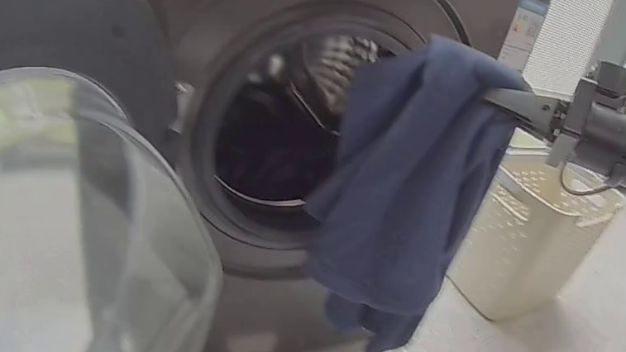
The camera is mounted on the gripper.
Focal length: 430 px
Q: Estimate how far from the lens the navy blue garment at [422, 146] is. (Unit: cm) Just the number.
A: 38.3
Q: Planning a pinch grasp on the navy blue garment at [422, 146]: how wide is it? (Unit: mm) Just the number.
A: 151
